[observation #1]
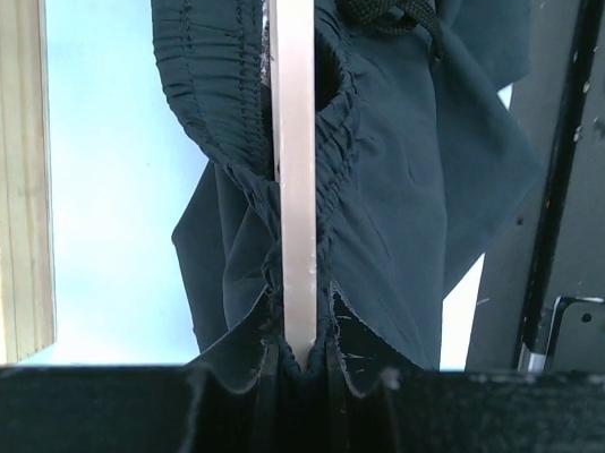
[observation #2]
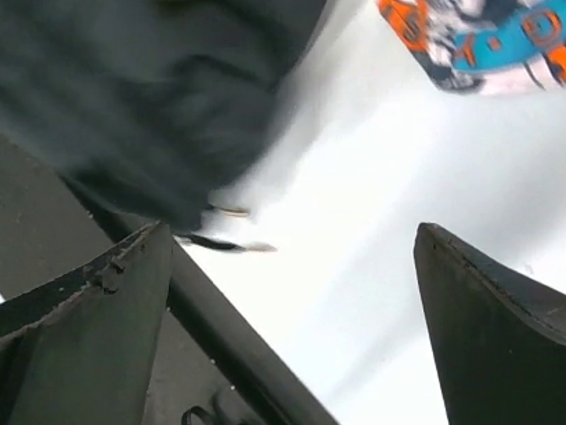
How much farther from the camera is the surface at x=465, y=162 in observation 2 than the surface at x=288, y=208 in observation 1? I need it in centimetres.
24.3 cm

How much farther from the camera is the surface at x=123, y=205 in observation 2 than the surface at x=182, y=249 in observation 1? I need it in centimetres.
10.3 cm

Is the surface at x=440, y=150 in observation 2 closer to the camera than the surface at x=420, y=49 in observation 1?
no

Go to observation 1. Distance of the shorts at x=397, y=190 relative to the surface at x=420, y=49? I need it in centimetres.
7.6 cm

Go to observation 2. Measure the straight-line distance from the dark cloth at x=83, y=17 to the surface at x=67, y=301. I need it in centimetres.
23.3 cm

